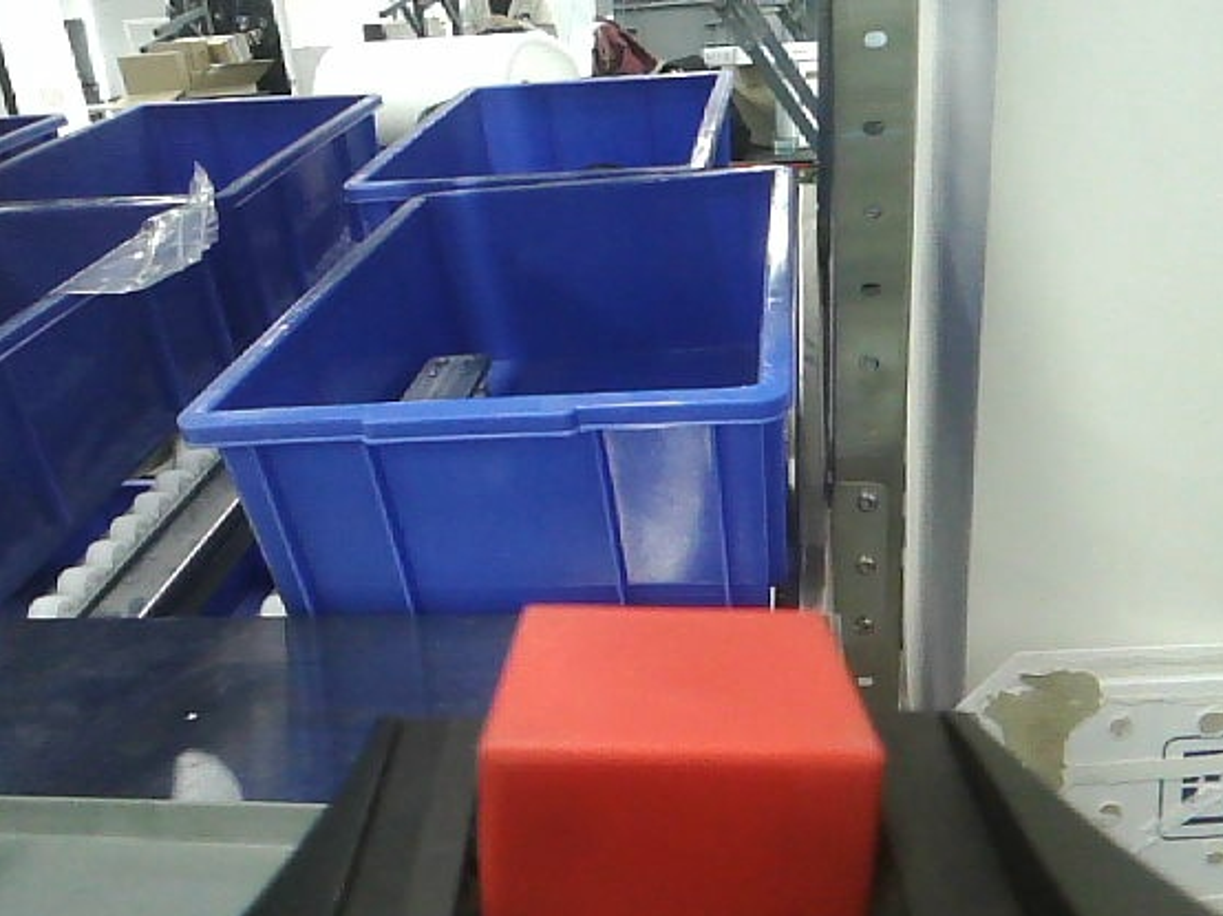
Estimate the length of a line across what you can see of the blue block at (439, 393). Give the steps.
Real size ~ 34.4 cm
Edges: (196, 400), (792, 385)
Size in pixels = sqrt((792 - 196)**2 + (400 - 385)**2) = 596 px
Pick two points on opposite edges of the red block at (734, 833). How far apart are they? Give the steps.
Real size ~ 3.1 cm
Edges: (480, 833), (875, 833)
Size in pixels = 875 - 480 = 395 px
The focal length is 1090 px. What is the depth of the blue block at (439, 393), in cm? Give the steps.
Depth = focal length * real size / size in pixels = 1090 * 34.4 / 596 = 62.9 cm
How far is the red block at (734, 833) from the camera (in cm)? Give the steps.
Depth = focal length * real size / size in pixels = 1090 * 3.1 / 395 = 8.6 cm
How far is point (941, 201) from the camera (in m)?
0.85
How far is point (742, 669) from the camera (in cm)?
9.3
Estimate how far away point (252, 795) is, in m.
0.52
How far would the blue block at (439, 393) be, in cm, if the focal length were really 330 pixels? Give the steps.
Depth = focal length * real size / size in pixels = 330 * 34.4 / 596 = 19.0 cm
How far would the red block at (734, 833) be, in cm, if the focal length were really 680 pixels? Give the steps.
Depth = focal length * real size / size in pixels = 680 * 3.1 / 395 = 5.3 cm
